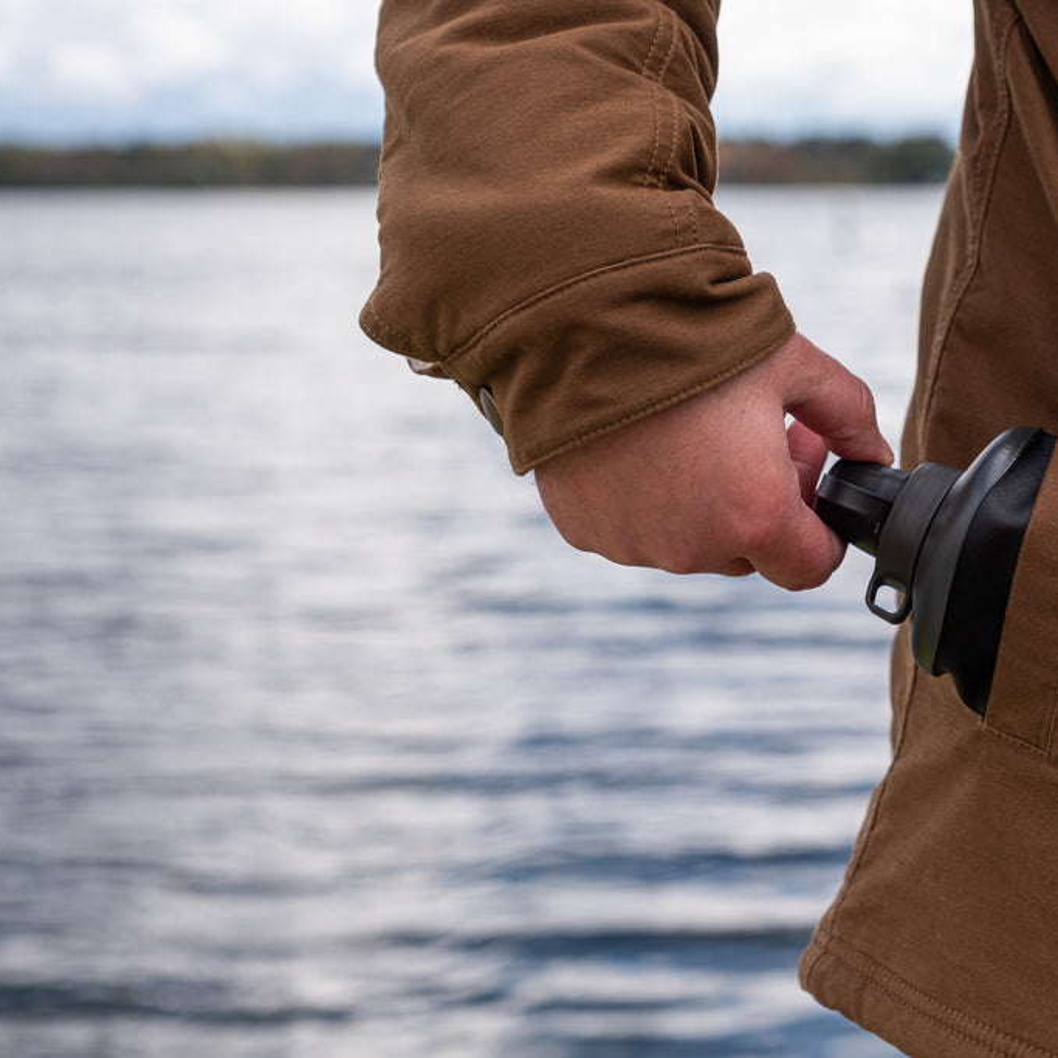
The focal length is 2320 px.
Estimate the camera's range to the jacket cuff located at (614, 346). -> 88.5 cm.
